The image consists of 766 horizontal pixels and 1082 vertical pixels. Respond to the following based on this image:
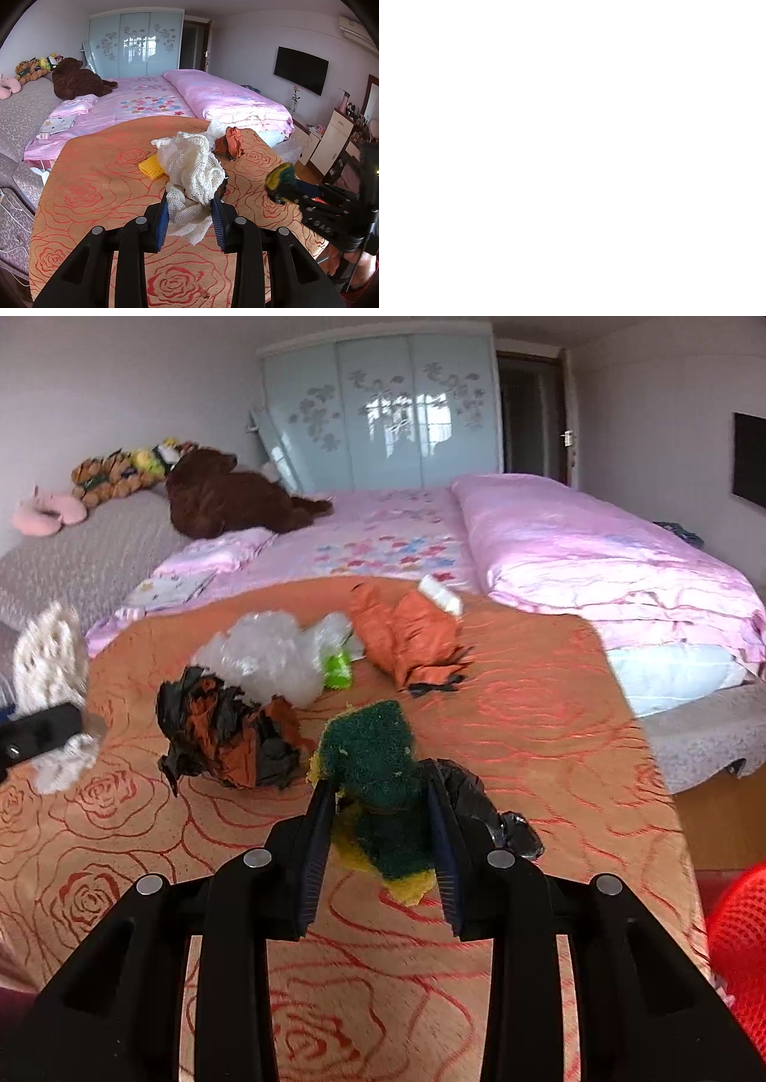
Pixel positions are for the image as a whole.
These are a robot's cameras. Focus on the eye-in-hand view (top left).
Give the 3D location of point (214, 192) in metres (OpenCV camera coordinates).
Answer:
(0.017, 0.024, 0.099)

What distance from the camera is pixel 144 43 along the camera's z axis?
245.5cm

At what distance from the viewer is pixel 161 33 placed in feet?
7.920

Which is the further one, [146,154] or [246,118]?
[246,118]

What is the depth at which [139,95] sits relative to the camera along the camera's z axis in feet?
3.664

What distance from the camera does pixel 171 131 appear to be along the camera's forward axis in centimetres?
40.3

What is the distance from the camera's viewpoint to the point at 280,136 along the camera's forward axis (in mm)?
981

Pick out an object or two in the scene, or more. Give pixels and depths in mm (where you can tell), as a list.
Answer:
- crumpled white mesh net [194,166]
- dresser [336,140]
- orange rose-patterned tablecloth [95,190]: 217 mm
- yellow sponge [152,169]: 255 mm

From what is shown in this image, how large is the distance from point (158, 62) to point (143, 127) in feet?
10.957

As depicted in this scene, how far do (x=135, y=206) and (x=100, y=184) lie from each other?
8.4cm

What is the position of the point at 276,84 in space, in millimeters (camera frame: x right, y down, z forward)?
(1422, -1198, 1852)

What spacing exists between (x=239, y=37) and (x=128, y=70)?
102.99 inches

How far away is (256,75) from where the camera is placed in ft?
7.276

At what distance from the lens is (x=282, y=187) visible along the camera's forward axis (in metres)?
0.170

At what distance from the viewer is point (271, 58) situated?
174.2 centimetres

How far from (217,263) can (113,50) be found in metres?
3.778

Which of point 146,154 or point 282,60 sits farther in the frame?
point 282,60

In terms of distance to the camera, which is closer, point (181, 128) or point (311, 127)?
point (181, 128)
